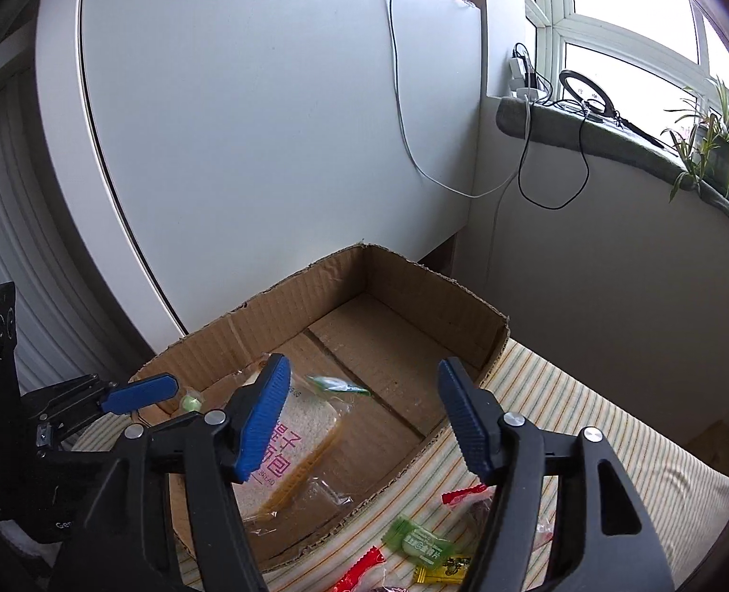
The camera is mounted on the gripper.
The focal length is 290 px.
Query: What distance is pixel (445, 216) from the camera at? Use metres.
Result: It's 0.564 metres away.
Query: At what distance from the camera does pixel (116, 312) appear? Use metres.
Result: Close to 0.292 metres.
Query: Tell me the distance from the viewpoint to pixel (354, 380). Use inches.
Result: It's roughly 9.3 inches from the lens.
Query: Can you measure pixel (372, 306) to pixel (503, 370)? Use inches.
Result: My estimate is 5.6 inches.
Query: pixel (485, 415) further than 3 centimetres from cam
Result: yes
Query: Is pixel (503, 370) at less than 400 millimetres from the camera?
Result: yes
